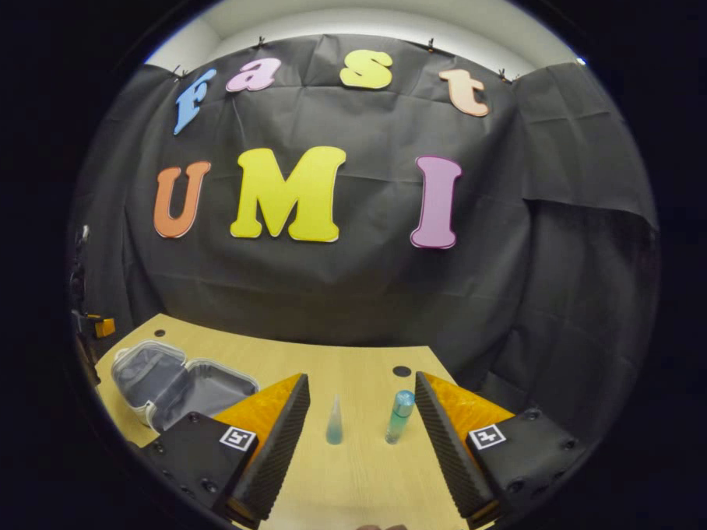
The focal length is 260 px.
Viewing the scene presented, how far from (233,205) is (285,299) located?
1.302 ft

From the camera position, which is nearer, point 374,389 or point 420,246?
point 374,389

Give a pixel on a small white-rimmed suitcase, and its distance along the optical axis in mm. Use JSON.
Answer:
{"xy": [179, 384], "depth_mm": 383}

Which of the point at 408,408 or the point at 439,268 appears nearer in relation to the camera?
the point at 408,408

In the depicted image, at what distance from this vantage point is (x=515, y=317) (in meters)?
0.832

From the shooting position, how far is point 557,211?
0.680 meters

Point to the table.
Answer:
[362,465]

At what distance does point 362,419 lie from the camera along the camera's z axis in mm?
429

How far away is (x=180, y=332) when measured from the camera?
69.1 centimetres

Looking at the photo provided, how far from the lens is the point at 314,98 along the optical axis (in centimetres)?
67.8

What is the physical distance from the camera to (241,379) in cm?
46.2

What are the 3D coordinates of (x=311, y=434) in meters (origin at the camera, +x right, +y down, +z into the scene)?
(-0.090, 0.387, 0.371)

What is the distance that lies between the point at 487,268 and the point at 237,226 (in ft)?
2.925

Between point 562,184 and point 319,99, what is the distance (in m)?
0.989

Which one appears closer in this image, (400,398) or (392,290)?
(400,398)

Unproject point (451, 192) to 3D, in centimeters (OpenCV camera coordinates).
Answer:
(31.9, -27.0, 71.6)

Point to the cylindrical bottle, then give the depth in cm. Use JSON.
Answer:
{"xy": [399, 416], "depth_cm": 33.4}

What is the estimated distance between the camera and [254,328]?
778 millimetres

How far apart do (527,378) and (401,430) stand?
0.748 m

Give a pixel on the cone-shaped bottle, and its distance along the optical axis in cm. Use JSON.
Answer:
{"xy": [333, 422], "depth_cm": 35.4}

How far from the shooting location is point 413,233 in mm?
727
